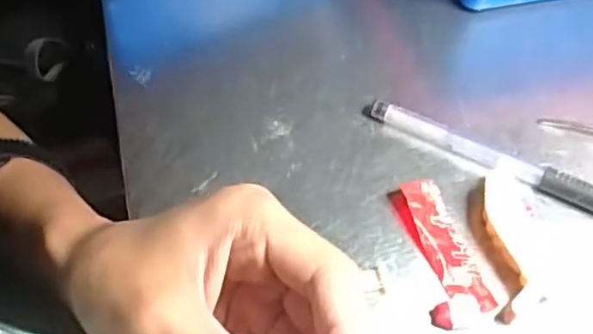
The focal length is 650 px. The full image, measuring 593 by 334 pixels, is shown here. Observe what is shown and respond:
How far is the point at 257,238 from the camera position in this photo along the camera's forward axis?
0.666ft

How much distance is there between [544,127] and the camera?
0.33 metres

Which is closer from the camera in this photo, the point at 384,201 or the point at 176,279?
the point at 176,279

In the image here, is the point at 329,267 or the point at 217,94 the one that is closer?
the point at 329,267

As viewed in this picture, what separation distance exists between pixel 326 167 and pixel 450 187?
0.06 m

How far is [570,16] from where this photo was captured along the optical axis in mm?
379

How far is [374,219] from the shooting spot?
0.29 metres

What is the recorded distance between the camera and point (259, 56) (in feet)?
1.20

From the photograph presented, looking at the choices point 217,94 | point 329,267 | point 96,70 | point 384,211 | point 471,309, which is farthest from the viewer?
point 96,70

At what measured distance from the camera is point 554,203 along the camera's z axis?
299mm

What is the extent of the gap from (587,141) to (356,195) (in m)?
0.11

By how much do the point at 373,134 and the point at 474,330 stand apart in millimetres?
106

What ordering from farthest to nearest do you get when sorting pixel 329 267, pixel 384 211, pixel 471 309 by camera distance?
1. pixel 384 211
2. pixel 471 309
3. pixel 329 267

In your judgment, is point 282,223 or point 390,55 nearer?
point 282,223

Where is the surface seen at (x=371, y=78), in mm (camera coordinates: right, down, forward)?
(38, -46, 345)

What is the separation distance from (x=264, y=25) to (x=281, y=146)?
97 millimetres

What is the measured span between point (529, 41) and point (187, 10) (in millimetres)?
193

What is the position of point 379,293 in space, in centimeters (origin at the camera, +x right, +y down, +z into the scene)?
(3.3, 5.2, 27.1)

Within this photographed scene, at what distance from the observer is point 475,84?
0.34 m

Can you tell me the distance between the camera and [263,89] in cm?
34.3

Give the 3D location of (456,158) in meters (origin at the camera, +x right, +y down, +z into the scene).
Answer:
(0.073, -0.004, 0.312)

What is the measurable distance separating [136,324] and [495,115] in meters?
0.21

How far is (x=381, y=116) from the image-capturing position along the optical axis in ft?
1.06
